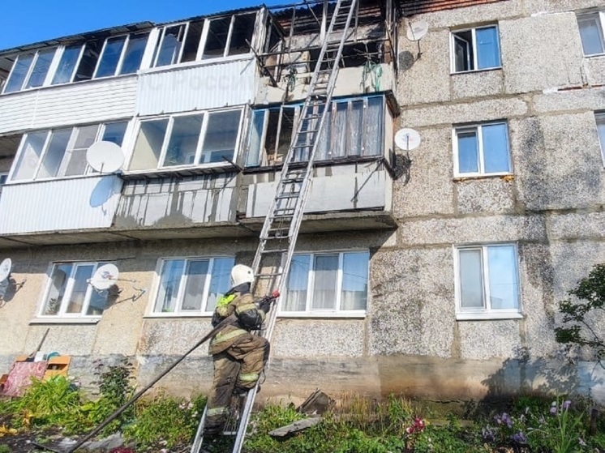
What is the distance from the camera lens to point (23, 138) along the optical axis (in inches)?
445

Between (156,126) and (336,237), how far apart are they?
495 centimetres

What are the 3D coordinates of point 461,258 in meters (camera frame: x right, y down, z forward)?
(2.90, 0.58, 8.33)

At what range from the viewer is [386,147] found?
8.93 meters

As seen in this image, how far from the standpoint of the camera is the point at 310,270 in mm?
8953

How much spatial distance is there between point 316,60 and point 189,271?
19.0 feet

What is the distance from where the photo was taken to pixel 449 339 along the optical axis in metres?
7.70

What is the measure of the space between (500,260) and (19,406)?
9.18 m

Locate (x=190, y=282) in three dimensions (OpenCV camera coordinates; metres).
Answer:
(-2.38, 1.19, 9.70)

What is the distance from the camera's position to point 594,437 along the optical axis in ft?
19.3

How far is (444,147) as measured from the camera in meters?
9.18

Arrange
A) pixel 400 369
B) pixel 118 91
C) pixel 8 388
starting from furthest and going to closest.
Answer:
pixel 118 91 → pixel 8 388 → pixel 400 369

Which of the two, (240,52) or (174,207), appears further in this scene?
(240,52)

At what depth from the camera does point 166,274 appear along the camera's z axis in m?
9.93

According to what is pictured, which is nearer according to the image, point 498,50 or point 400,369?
point 400,369

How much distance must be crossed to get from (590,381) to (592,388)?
0.10m

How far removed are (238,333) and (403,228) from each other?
15.0 feet

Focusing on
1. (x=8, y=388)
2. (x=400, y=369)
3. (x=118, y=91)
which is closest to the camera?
(x=400, y=369)

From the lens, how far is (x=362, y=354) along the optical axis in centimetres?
802

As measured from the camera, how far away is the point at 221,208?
29.4 feet

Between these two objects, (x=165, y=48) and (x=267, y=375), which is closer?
(x=267, y=375)

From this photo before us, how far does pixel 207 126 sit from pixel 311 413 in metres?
6.17

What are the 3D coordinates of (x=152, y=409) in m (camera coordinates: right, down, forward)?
(-2.56, 3.14, 7.79)
